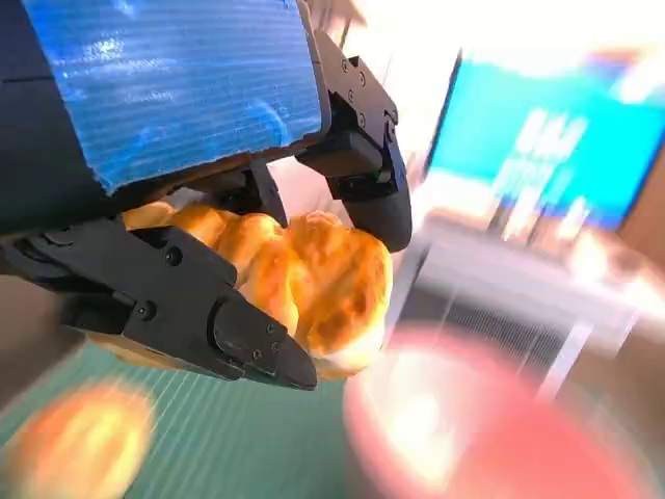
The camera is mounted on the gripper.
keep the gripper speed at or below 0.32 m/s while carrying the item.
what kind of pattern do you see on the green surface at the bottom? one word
stripes
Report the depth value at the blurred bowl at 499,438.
32.3 cm
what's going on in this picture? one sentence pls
a black gripper with a blue panel holds a golden-brown bread-like item, with a blurry pink round container and a bright blue area in the background.
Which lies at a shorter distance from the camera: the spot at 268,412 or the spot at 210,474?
the spot at 210,474
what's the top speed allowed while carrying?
0.32 m/s
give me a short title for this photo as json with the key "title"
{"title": "gripper holding a golden-brown bread roll"}
